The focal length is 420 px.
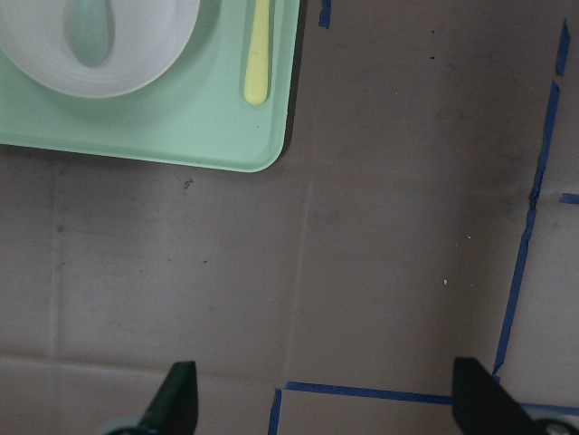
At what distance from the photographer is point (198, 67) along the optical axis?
406 mm

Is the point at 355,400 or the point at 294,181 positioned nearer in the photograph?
the point at 294,181

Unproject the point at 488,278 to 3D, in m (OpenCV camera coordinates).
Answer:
(0.208, 0.065, 0.446)

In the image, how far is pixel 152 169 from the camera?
16.59 inches

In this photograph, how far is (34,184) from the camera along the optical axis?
422mm

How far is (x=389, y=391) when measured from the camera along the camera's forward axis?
0.464 metres

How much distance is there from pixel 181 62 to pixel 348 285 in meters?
0.280

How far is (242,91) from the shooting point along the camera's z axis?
410mm

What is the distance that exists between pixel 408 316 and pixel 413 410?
111 mm

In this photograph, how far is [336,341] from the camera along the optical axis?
453 millimetres

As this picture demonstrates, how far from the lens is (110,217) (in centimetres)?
42.8

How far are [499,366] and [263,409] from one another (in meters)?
0.264

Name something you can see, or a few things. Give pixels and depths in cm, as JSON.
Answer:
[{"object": "plate", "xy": [155, 63], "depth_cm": 40.3}]

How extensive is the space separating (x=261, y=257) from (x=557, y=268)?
0.314 metres

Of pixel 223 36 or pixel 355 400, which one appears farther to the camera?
pixel 355 400

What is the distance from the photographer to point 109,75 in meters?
0.404

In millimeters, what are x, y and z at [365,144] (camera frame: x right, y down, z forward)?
(74, -73, 422)

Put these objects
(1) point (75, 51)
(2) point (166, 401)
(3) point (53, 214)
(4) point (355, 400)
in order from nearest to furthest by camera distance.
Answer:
(2) point (166, 401)
(1) point (75, 51)
(3) point (53, 214)
(4) point (355, 400)
